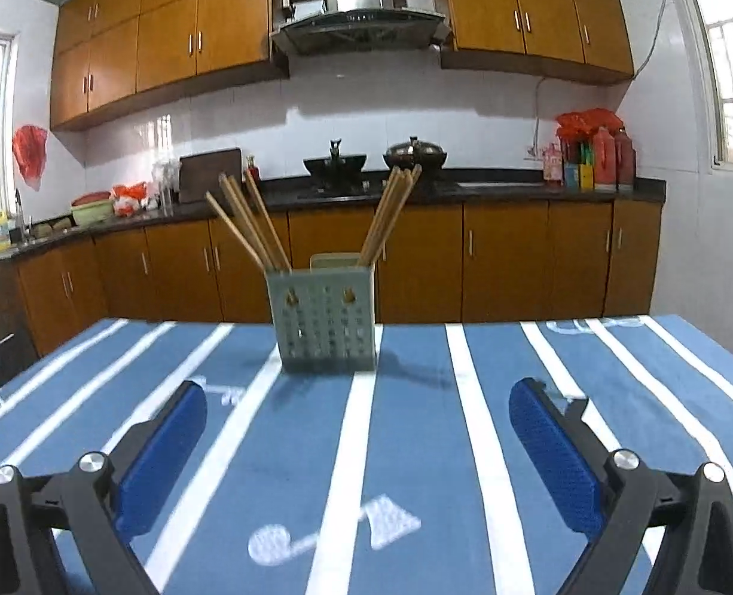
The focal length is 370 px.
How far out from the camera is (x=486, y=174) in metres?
2.010

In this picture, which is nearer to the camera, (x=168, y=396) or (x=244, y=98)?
(x=168, y=396)

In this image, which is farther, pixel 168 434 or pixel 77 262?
pixel 77 262

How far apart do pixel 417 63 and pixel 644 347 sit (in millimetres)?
1982

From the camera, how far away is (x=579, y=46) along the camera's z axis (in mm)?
1397

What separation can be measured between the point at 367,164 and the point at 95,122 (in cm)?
194.5

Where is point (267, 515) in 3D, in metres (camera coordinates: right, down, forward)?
(-0.082, 0.186, 0.264)

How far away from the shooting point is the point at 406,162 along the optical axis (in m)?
1.693

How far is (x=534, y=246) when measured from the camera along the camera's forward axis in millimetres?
1581

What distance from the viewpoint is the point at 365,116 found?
1.929 meters

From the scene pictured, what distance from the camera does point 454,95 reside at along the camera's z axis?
187.1 cm

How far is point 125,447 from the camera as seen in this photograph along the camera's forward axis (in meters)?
0.071

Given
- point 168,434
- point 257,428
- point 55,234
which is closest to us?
point 168,434

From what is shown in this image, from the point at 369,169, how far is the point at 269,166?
1.949ft

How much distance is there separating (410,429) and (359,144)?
190.8cm

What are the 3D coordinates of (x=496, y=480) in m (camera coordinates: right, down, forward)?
(0.118, 0.166, 0.288)

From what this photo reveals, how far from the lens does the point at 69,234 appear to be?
56.63 inches

